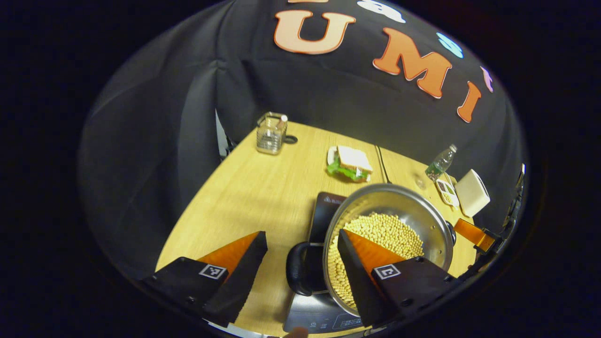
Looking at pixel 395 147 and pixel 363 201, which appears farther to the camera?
pixel 395 147

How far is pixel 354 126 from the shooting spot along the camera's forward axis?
20.84 inches

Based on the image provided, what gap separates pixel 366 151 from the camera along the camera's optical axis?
1.574ft

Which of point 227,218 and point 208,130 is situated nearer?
point 227,218

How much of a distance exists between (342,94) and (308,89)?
120mm

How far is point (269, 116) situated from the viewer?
0.332 meters

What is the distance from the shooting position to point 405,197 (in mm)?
207

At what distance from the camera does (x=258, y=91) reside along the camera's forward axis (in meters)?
0.501

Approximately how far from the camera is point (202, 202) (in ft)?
0.733

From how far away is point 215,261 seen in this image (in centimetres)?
7.5

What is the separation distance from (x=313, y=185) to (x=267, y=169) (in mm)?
107

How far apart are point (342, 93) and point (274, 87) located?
248mm

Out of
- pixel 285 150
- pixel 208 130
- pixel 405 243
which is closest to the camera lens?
pixel 405 243

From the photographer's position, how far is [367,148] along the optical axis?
0.499 m

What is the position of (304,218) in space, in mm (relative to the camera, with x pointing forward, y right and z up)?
(253, 5, -92)

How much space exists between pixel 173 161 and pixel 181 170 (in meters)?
0.062

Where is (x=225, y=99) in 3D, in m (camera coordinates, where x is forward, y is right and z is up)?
(0.483, -0.306, 0.338)

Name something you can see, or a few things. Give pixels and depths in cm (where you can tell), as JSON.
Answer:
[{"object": "black induction cooktop", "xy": [327, 209], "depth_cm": 24.0}, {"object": "steel pot", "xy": [389, 202], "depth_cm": 21.8}, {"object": "wire basket", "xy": [271, 134]}, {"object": "plate", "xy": [331, 155], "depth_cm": 39.3}]
